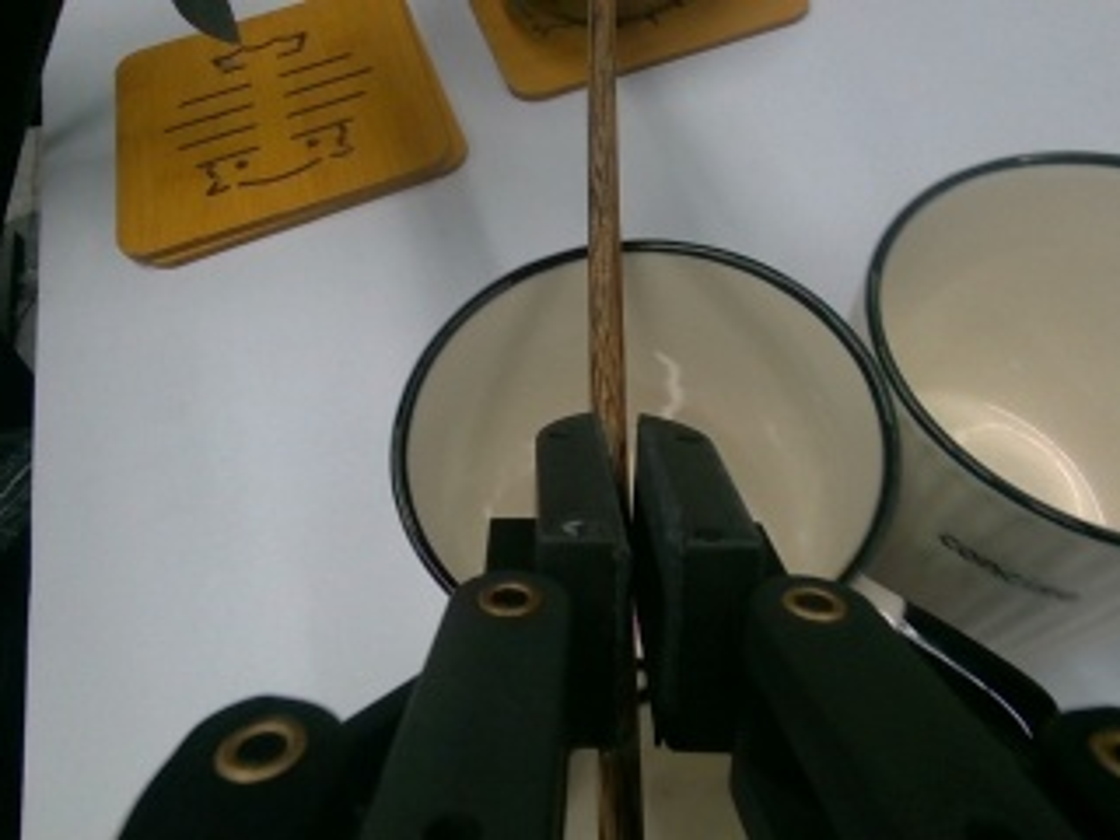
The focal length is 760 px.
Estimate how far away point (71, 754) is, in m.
0.215
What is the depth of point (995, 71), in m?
0.304
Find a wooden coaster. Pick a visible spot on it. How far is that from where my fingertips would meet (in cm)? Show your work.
Where the fingertips would meet: at (602, 464), depth ≈ 11.2 cm
Wooden coaster: at (278, 131), depth ≈ 32.8 cm
Ahead = object depth - fingertip depth = 32.8 - 11.2 = 21.6 cm
Right of the fingertips ≈ -12.3 cm
Down from the fingertips ≈ -13.2 cm
Straight-line distance = √(ahead² + right² + down²) = √(21.6² + (-12.3)² + (-13.2)²) = 28.1 cm
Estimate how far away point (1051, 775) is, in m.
0.054
